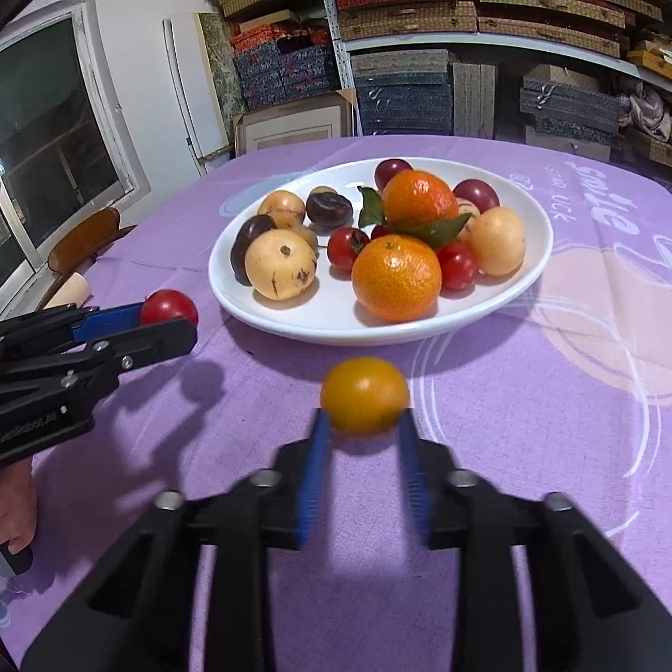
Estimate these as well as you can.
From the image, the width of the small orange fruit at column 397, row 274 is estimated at 5 cm.
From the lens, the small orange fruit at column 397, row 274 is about 15 cm away.
